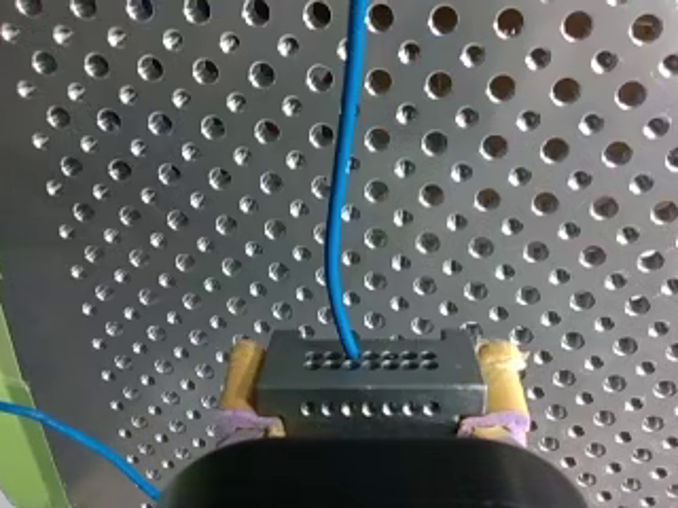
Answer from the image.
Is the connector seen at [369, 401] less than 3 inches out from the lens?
nope
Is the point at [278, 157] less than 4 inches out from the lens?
nope
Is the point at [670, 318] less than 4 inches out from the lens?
nope
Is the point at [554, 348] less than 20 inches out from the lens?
yep
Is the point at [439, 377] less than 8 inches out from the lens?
yep
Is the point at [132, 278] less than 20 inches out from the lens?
yep
